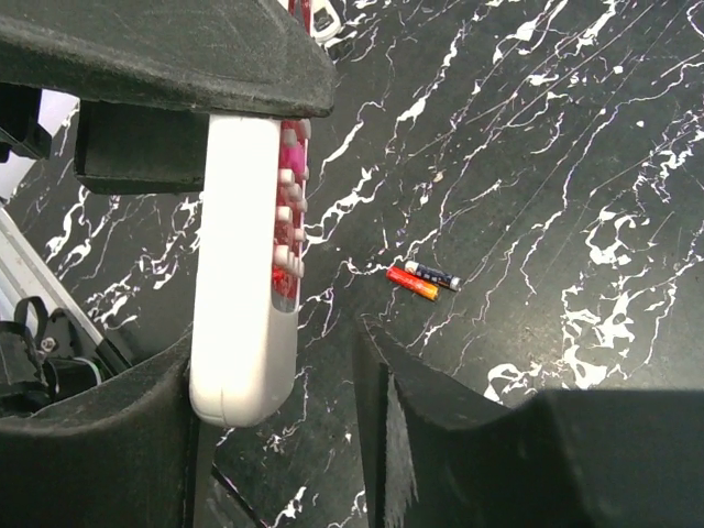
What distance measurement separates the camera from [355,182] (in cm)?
42.0

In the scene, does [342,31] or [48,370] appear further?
[342,31]

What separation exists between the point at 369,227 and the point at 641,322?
0.205 meters

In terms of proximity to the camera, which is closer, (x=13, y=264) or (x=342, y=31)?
(x=342, y=31)

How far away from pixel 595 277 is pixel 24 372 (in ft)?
1.388

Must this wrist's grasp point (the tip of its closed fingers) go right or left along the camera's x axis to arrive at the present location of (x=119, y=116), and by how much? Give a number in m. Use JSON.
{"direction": "left", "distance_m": 0.056}

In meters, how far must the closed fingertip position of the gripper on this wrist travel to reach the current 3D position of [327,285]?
0.255

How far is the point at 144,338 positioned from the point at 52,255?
174mm

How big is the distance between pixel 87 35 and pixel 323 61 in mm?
46

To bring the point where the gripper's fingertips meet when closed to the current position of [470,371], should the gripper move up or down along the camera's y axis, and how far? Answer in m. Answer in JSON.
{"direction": "down", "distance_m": 0.059}

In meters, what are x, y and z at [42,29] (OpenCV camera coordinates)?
(-0.055, -0.041, 0.080)

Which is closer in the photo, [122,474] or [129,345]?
[122,474]

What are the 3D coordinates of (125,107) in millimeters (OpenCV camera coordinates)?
(-74, -52, 151)

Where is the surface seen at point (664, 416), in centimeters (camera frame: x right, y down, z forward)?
(2.2, 1.1, 3.5)

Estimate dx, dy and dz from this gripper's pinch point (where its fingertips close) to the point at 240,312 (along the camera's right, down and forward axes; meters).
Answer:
(-0.003, -0.009, -0.052)

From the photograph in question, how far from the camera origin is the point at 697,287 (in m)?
0.325

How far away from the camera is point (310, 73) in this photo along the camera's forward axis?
0.101m

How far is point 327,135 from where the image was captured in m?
0.441

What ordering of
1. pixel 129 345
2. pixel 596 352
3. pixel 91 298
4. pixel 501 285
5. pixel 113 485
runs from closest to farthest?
pixel 113 485 < pixel 596 352 < pixel 501 285 < pixel 129 345 < pixel 91 298

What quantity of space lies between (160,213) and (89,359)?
160 millimetres

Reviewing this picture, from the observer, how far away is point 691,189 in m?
0.342

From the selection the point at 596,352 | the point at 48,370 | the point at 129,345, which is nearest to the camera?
the point at 596,352

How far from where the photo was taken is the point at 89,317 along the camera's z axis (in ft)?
1.549

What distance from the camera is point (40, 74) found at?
83 mm

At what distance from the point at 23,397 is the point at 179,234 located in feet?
0.647

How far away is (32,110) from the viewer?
126 mm

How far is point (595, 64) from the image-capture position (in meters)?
0.384
